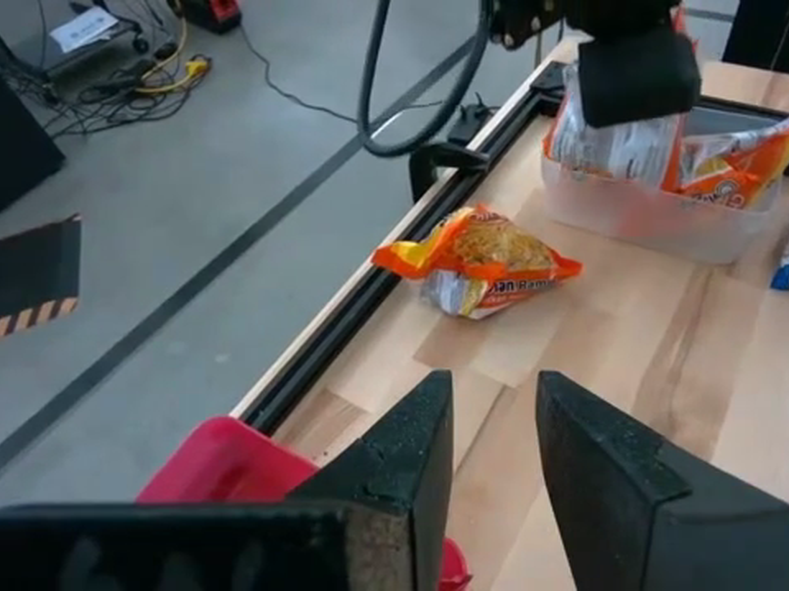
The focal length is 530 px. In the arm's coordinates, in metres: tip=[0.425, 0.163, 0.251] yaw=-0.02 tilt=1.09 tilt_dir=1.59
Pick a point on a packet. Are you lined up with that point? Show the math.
Packet: at (484, 265)
Spot straight below the gripper: below the picture
Offset right in the picture ~ 0.001 m
Offset up in the picture ~ 0.234 m
Picture right, in the arm's axes = (cos(yaw), sin(yaw)) = (cos(-0.02), sin(-0.02)) = (1.000, -0.020)
Picture up, in the arm's axes = (-sin(yaw), cos(yaw)) = (0.020, 1.000)
Move = offset right * picture right + offset up * picture up = 0.001 * (1.000, -0.020) + 0.234 * (0.020, 1.000) = (0.006, 0.234) m
Goal = tip + move = (0.425, 0.163) + (0.006, 0.234) = (0.431, 0.397) m
Distance to move = sqrt(0.006**2 + 0.234**2) = 0.234 m
Lined up (within 0.02 m)? 0.234 >= 0.02, so no
